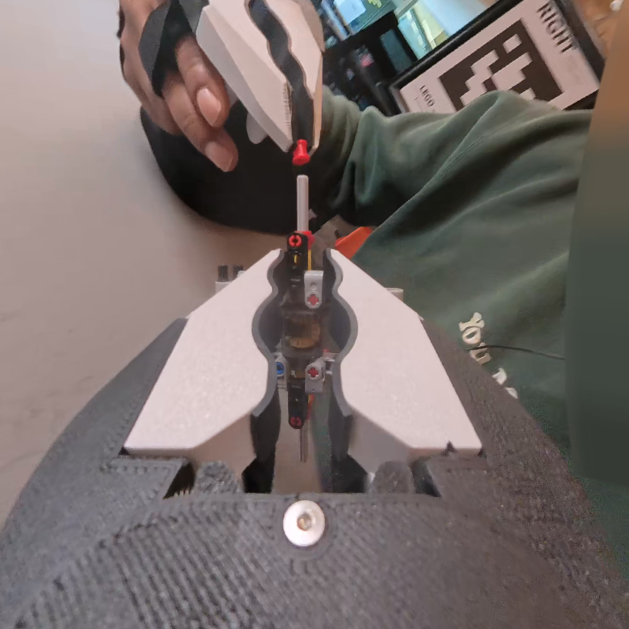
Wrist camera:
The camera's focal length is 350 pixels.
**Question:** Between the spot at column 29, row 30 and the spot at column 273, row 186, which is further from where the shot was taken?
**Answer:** spot at column 273, row 186

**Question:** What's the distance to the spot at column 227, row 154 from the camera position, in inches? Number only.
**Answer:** 6.6

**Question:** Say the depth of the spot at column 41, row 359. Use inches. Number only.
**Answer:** 5.7

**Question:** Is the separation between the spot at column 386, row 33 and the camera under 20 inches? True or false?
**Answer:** false

